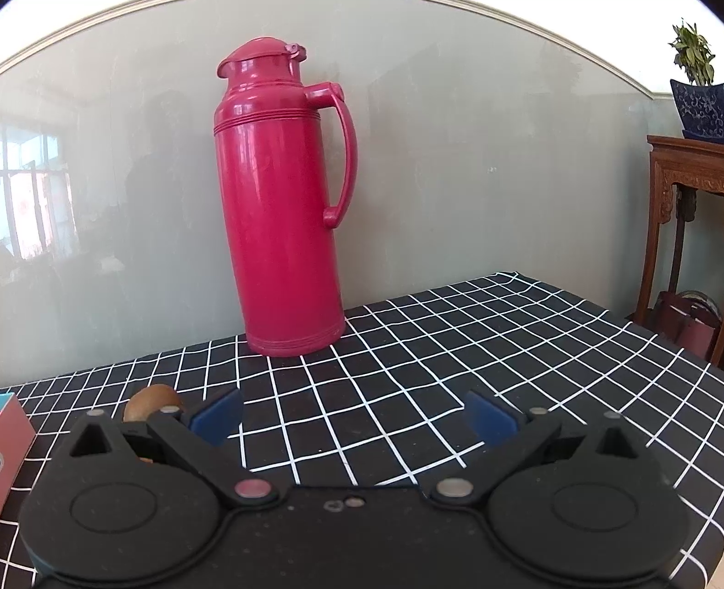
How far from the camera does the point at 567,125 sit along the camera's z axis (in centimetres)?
61.1

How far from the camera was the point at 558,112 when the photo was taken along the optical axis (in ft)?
1.95

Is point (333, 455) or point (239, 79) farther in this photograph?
point (239, 79)

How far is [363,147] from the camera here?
1.586 ft

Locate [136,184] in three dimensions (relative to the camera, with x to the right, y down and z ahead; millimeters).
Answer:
(-313, -158, 383)

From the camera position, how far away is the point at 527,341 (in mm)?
377

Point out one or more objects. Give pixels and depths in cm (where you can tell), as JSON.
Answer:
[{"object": "wooden side table", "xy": [687, 203]}, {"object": "tall pink thermos", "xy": [283, 204], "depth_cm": 35.5}, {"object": "kiwi", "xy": [150, 401], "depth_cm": 24.6}]

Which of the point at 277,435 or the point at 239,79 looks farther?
the point at 239,79

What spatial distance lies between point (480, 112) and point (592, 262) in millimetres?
509

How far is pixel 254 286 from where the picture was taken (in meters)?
0.39

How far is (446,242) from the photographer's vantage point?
577 mm

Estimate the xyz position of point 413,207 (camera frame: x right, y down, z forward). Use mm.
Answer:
(84, -140, 538)

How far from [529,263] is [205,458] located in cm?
72.3

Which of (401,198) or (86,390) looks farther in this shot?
(401,198)

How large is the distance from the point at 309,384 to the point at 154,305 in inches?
10.98

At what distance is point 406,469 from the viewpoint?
22.5 cm

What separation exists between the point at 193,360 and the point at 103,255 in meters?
0.21

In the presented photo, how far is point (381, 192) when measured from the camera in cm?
51.3
